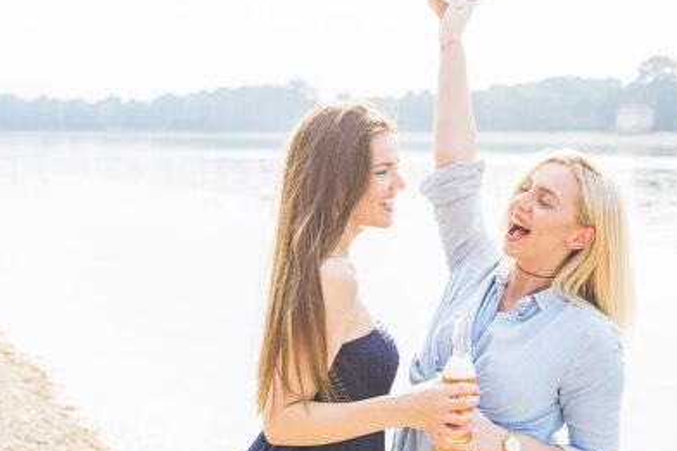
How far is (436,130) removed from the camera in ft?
9.49

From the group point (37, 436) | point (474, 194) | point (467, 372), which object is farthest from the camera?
point (37, 436)

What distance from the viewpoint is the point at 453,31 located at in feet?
9.40

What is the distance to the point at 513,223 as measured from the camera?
253 centimetres

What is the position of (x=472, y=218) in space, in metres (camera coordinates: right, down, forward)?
(0.38, -0.02, 2.81)

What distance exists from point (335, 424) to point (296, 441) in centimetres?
13

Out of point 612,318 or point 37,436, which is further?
point 37,436

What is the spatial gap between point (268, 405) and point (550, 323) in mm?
708

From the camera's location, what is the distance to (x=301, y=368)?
240cm

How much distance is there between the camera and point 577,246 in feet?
8.02

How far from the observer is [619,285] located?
242cm

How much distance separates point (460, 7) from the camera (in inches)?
113

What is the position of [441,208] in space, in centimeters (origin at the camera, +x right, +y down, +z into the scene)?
(29, -5, 285)

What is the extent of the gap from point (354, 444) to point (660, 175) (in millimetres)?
48427

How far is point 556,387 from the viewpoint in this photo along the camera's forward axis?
231cm

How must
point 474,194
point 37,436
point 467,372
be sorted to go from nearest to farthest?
point 467,372 < point 474,194 < point 37,436

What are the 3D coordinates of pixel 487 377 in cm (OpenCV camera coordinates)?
(36, 36, 237)

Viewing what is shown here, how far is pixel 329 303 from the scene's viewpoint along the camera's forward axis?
2407mm

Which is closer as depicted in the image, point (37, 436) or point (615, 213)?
point (615, 213)

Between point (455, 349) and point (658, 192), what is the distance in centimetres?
3721

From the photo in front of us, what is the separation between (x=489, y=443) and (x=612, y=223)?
1.99ft

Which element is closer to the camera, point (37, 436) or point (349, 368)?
point (349, 368)

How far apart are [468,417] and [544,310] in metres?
0.35
